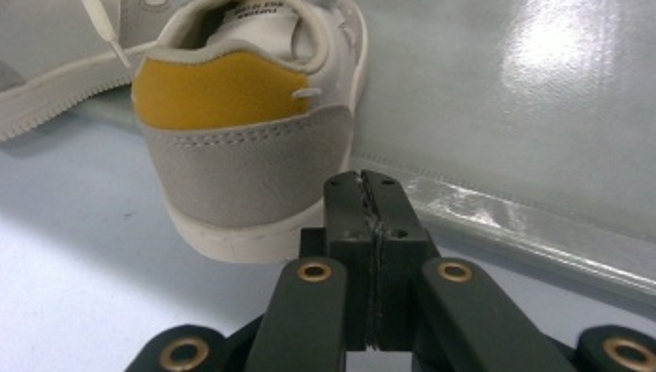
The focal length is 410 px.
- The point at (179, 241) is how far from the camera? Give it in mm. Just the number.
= 161
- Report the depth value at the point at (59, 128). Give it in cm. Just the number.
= 20.2
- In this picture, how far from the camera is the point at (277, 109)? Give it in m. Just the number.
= 0.104
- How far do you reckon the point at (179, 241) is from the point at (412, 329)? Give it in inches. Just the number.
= 4.5
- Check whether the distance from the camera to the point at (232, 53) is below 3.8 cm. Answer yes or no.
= no
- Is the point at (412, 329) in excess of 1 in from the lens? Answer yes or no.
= yes
